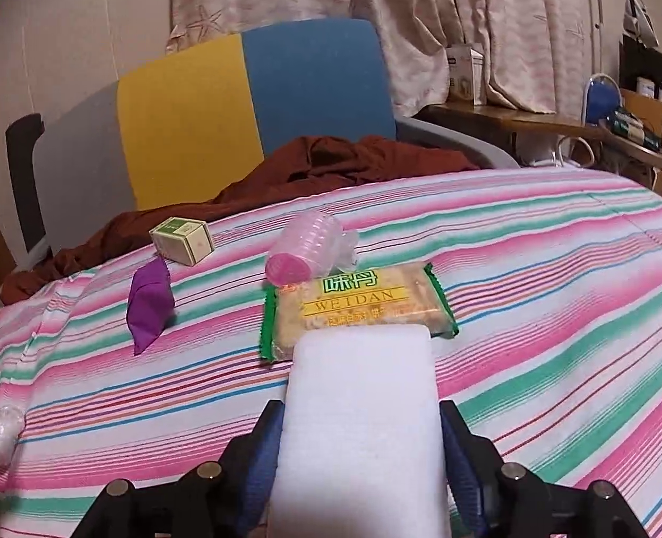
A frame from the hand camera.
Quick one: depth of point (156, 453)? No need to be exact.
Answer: 0.13 m
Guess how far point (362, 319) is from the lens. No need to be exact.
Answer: 0.17 m
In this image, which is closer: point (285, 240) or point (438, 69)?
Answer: Point (285, 240)
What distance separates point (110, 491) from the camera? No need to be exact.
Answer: 0.06 m
